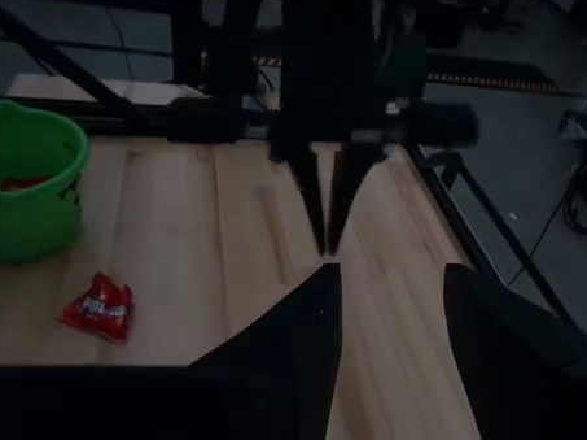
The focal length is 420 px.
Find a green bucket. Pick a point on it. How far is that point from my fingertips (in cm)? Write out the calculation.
Where the fingertips would meet: pixel (398, 280), depth: about 10.9 cm
Green bucket: pixel (7, 140), depth: about 50.7 cm
Ahead = object depth - fingertip depth = 50.7 - 10.9 = 39.8 cm
Right of the fingertips: about -43.6 cm
Down from the fingertips: about -10.1 cm
Straight-line distance = sqrt(ahead^2 + right^2 + down^2) = sqrt(39.8^2 + (-43.6)^2 + (-10.1)^2) = 59.9 cm
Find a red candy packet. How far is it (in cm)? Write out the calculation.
Position in the image: (99, 312)
Edges: (78, 298), (131, 315)
Size in pixels = sqrt((131 - 78)^2 + (315 - 298)^2) = 56 px
True size: about 6.5 cm
Distance = focal length * true size / size in pixels = 420 * 6.5 / 56 = 48.8 cm
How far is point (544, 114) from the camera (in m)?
3.353
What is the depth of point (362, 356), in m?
0.524
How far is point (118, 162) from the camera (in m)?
0.664
